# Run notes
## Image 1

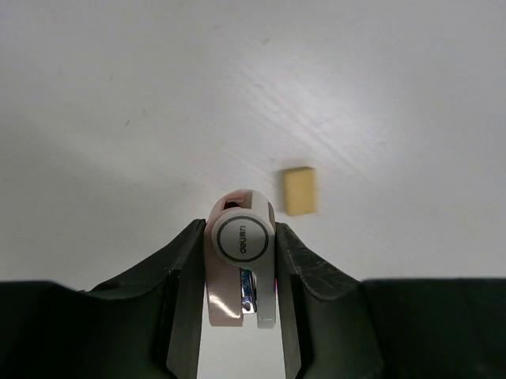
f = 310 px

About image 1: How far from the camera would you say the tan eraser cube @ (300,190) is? The camera is 21.5 cm from the tan eraser cube @ (300,190).
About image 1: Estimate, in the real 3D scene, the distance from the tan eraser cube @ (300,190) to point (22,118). Estimated: 17.3 cm.
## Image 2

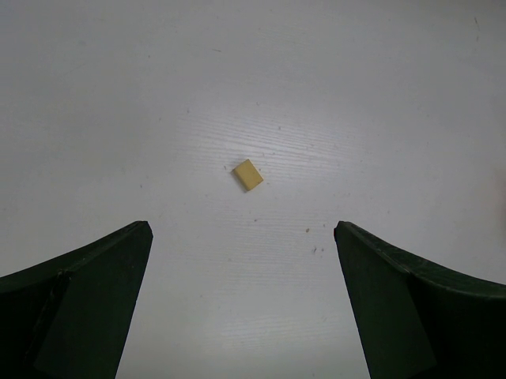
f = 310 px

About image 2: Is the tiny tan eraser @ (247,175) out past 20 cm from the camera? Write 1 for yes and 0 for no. 1
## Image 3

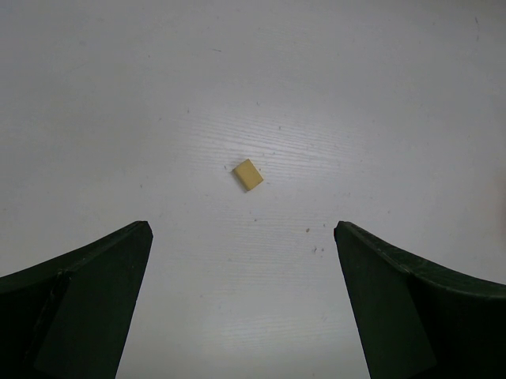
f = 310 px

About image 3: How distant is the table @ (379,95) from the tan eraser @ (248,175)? Straight line: 23.8 cm.
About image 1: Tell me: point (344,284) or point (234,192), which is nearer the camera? Point (344,284) is closer.
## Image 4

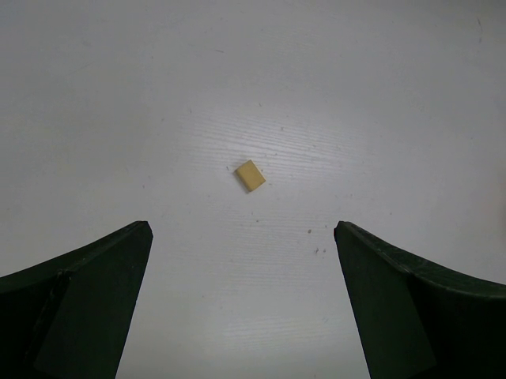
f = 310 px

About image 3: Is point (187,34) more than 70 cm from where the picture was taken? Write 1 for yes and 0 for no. 0
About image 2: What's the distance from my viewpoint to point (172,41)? The camera is 36.6 cm from point (172,41).
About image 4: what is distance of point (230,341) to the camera About 35.3 cm.
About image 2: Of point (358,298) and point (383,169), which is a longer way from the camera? Point (383,169) sits farther back.
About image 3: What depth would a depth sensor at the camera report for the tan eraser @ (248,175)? The camera is 36.6 cm from the tan eraser @ (248,175).
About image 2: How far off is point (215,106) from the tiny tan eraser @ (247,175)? Somewhere around 9.3 cm.
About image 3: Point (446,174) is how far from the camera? Roughly 46.9 cm from the viewpoint.
